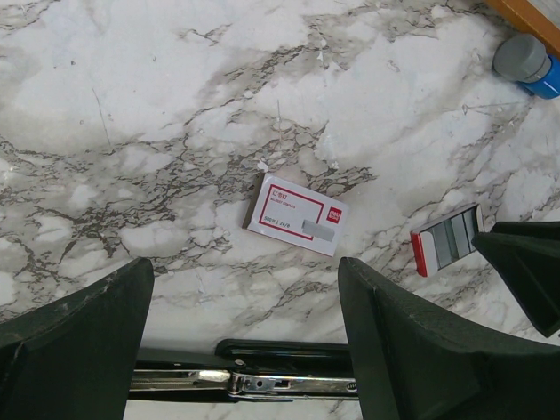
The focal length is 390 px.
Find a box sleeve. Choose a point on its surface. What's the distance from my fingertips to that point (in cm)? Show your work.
Where the fingertips would meet: pixel (247, 266), depth ≈ 14.9 cm
Box sleeve: pixel (296, 214), depth ≈ 25.9 cm
Ahead = object depth - fingertip depth = 25.9 - 14.9 = 11.0 cm
Right of the fingertips ≈ 2.8 cm
Down from the fingertips ≈ -2.1 cm
Total distance = sqrt(ahead^2 + right^2 + down^2) = sqrt(11.0^2 + 2.8^2 + (-2.1)^2) = 11.5 cm
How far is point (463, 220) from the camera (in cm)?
32.2
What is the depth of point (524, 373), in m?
0.048
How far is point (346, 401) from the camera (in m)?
0.308
